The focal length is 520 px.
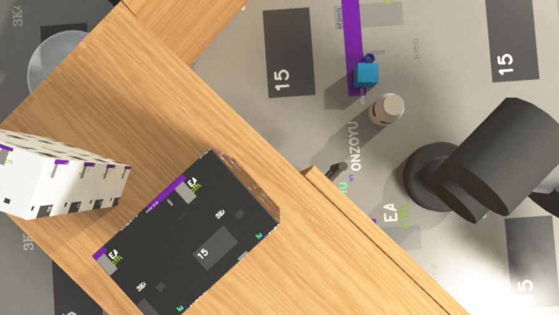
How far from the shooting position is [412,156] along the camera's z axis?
804 mm

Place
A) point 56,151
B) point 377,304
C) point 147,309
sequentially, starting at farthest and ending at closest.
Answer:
point 377,304 → point 56,151 → point 147,309

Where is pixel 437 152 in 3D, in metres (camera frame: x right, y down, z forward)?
(0.243, -0.008, 0.795)

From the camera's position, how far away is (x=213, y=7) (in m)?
0.73

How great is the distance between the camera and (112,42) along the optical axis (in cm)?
51.0

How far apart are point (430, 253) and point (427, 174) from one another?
0.14 metres

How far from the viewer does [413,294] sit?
498 mm

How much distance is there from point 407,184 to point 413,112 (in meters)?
0.12

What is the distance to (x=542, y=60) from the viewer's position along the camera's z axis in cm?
83.6

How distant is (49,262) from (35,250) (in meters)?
0.03

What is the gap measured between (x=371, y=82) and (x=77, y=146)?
45.5 cm

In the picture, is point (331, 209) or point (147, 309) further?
point (331, 209)

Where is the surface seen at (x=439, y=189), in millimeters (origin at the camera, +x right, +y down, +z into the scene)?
(204, 41, 660)

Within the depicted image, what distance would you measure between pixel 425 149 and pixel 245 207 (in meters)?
0.53

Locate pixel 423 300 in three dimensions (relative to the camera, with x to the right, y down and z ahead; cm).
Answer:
(13.8, 13.8, 49.8)

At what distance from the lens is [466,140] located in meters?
0.53

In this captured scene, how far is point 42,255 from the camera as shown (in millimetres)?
824

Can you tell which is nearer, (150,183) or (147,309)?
(147,309)

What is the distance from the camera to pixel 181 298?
0.32 metres

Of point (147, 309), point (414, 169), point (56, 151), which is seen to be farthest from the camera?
point (414, 169)

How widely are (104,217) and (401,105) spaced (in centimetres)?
44.2

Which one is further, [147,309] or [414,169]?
[414,169]

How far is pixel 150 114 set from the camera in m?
0.51
